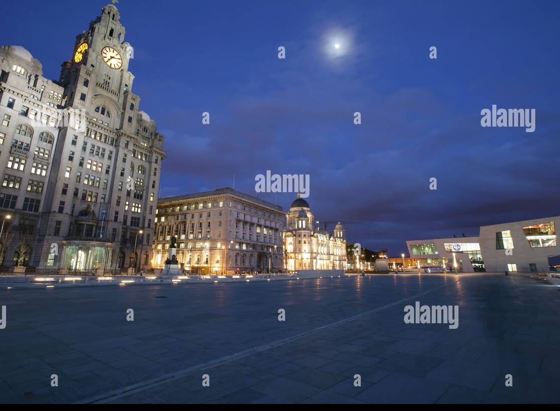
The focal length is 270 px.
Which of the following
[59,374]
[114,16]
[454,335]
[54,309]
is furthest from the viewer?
[114,16]

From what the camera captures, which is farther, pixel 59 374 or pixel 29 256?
pixel 29 256

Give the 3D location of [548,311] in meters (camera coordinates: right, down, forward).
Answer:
(11.56, 4.60, 11.65)

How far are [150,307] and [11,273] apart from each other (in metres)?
39.3

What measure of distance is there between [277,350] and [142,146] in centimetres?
7200

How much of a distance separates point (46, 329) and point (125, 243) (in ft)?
199

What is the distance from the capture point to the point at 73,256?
167 feet

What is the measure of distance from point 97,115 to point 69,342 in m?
66.9

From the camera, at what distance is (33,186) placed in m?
49.5

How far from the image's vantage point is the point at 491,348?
6378mm

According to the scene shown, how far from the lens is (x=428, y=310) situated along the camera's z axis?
39.3 feet

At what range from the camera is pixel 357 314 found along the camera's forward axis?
11195 millimetres

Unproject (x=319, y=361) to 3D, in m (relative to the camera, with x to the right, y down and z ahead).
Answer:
(0.83, 3.26, 5.67)

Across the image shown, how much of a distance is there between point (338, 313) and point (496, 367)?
668cm

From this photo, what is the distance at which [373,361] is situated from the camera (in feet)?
18.5

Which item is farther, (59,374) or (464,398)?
(59,374)

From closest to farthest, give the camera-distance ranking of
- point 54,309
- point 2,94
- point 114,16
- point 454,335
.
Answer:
1. point 454,335
2. point 54,309
3. point 2,94
4. point 114,16

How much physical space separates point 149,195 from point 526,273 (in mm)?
95951

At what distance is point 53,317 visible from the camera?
969 cm

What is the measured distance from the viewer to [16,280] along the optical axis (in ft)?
82.3

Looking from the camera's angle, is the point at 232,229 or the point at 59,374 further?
the point at 232,229

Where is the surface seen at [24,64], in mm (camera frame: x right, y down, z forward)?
(-47069, -25968, 51158)

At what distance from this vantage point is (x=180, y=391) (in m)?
4.18
